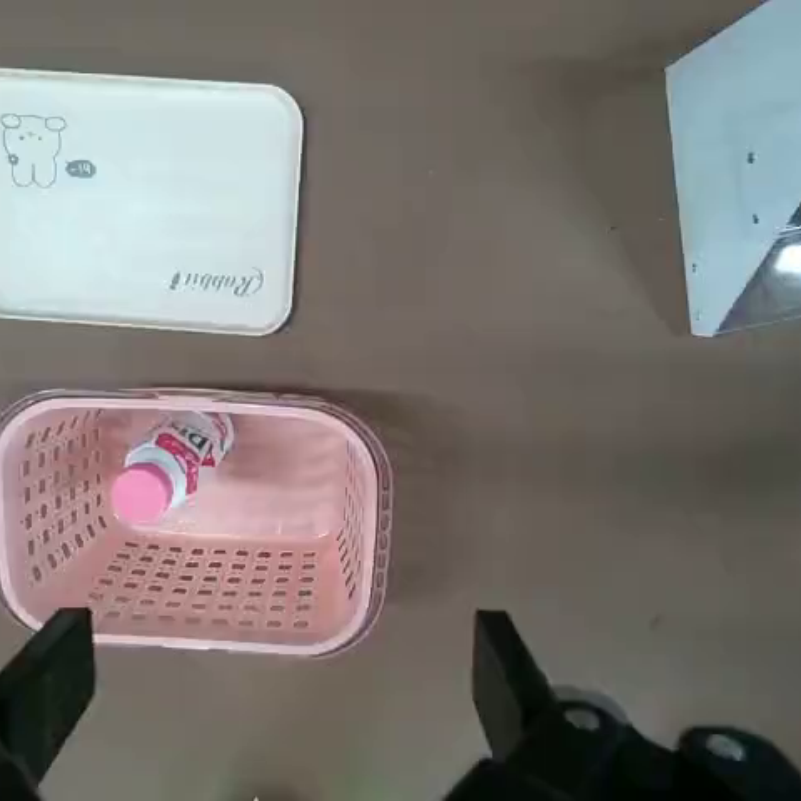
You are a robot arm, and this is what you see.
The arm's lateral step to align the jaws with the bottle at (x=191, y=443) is 0.10m left.
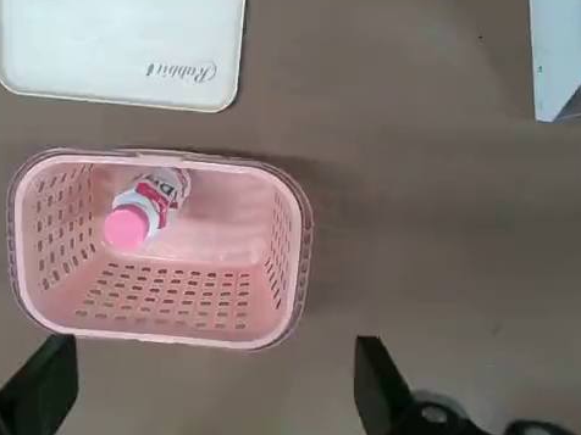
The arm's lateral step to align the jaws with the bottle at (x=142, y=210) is 0.09m left.
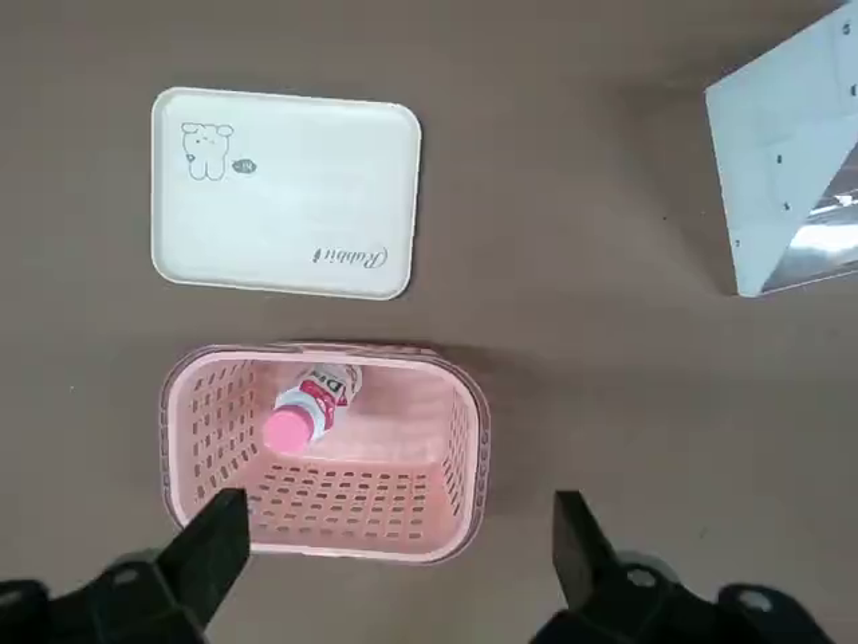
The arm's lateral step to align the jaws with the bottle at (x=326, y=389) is 0.10m left.
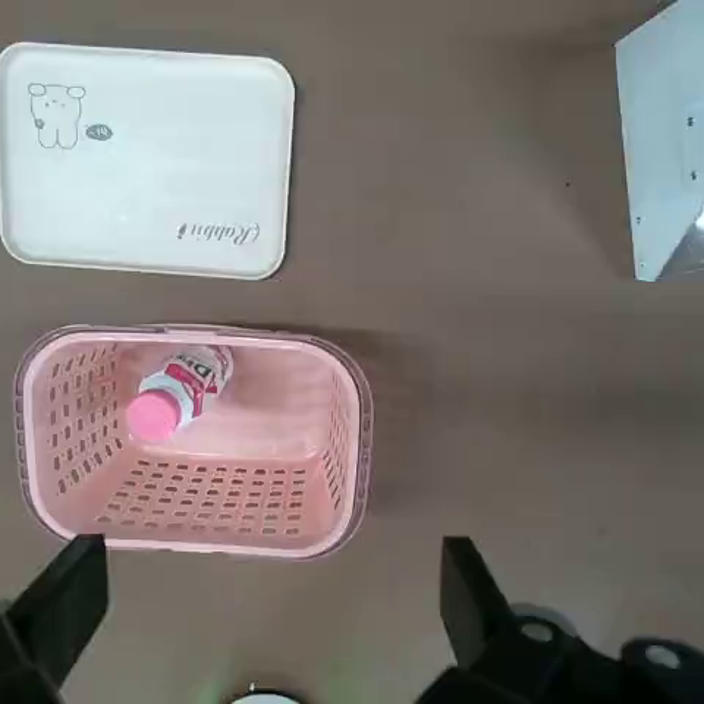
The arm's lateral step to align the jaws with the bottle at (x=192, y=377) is 0.10m left.
